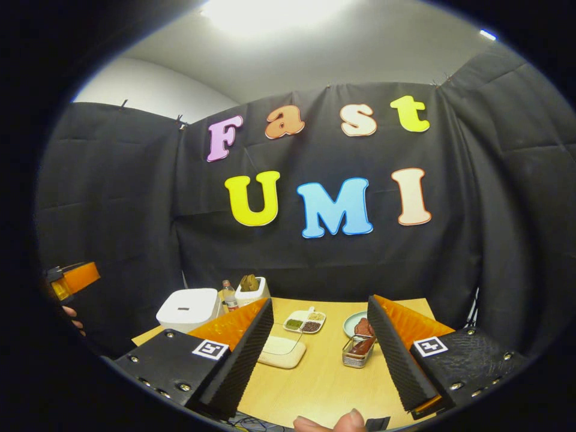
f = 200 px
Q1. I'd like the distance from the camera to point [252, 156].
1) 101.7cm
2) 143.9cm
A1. 1)

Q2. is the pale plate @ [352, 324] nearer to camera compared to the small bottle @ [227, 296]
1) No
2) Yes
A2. 2)

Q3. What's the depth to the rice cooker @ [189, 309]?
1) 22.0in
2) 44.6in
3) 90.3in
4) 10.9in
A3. 1)

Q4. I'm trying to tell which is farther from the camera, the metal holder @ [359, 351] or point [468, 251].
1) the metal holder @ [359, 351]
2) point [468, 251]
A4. 2)

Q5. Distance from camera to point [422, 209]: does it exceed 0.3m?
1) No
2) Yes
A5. 2)

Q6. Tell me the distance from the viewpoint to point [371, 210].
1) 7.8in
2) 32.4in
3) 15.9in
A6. 2)

